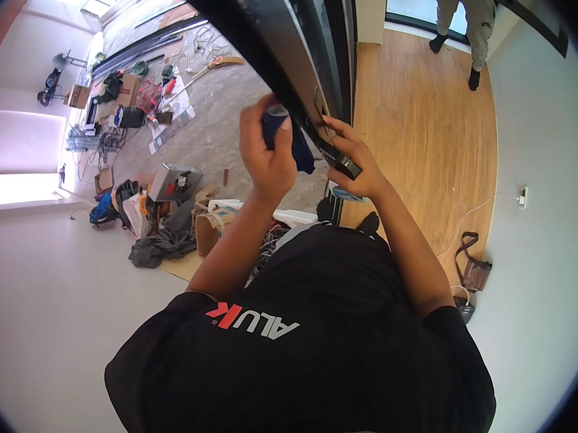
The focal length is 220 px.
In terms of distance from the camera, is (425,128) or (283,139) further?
(425,128)

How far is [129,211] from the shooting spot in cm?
162.6

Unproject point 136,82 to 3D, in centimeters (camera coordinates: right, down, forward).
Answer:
(-178.1, -159.1, 181.0)

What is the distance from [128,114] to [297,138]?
2.436 metres

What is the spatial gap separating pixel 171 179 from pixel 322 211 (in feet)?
3.646

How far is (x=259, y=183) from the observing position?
29.0 centimetres

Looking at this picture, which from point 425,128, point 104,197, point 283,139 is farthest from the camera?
point 104,197

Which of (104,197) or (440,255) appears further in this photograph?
(104,197)

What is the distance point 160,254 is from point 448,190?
2.071 metres

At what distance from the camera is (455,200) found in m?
1.155

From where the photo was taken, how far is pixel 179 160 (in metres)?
1.844

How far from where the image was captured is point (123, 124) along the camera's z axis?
1714mm

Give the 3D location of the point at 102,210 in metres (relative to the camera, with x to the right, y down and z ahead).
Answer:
(-2.030, -0.058, 1.803)

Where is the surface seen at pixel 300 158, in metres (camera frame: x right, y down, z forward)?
(0.015, -0.076, 0.284)

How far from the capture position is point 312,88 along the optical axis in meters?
0.265

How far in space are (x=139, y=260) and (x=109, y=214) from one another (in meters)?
1.102

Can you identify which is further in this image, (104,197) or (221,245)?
(104,197)

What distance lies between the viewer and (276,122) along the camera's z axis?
240 millimetres

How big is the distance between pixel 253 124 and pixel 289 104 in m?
0.048

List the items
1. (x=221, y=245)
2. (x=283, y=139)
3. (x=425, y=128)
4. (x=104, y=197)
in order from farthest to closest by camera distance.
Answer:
1. (x=104, y=197)
2. (x=425, y=128)
3. (x=221, y=245)
4. (x=283, y=139)

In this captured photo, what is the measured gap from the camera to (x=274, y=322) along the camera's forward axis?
21.2cm

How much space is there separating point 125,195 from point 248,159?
2.185 meters

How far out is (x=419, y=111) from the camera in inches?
45.43
